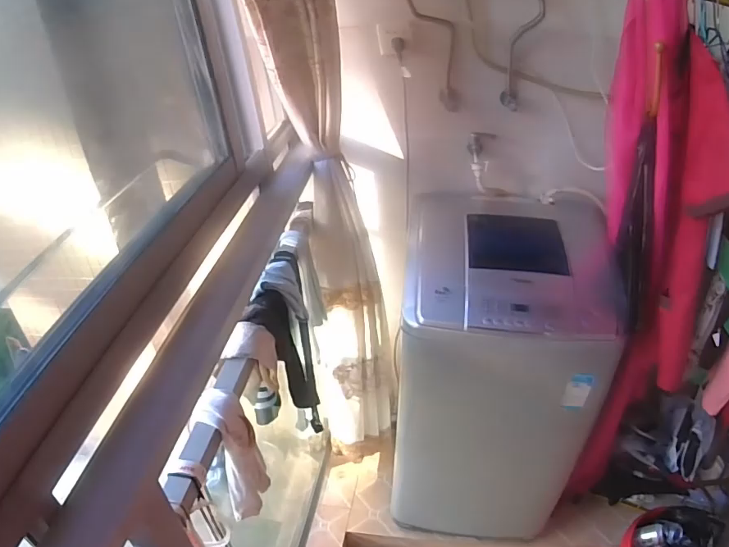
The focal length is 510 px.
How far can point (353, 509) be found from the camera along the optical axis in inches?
57.31

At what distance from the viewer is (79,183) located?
4.201 feet

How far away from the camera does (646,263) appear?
0.876 m

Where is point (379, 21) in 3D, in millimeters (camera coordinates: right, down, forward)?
(73, -606, 1121)

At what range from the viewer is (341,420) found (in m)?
1.447

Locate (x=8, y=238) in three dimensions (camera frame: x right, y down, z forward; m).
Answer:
(-1.132, -0.141, 1.335)

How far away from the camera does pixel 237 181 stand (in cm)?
88.7

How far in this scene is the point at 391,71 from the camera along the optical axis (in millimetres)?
1176

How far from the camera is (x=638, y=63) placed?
2.660 feet

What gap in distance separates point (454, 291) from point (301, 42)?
22.12 inches

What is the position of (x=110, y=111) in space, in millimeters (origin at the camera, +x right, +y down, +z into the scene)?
(-675, -474, 1227)

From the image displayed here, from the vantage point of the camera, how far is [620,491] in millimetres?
1328

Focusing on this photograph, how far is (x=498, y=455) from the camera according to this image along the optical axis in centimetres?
114.4
